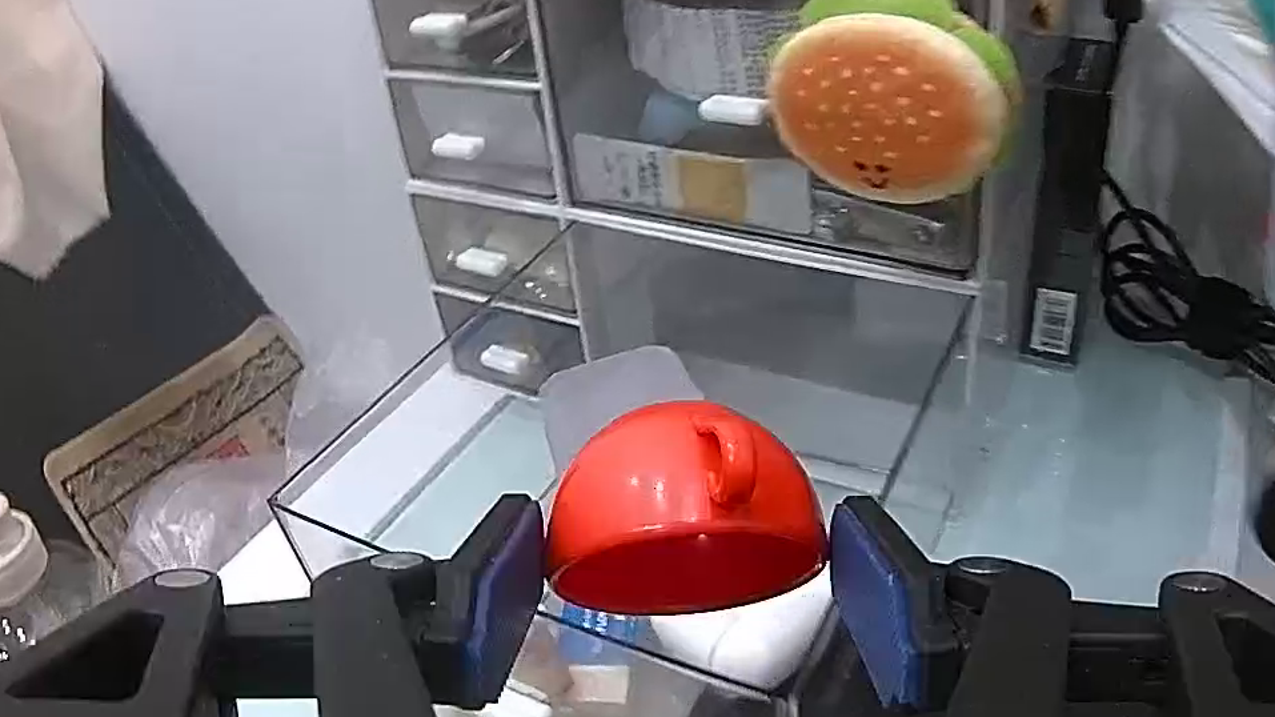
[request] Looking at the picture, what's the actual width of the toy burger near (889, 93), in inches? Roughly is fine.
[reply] 2 in
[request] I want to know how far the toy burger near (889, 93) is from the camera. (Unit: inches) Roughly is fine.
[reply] 9 in
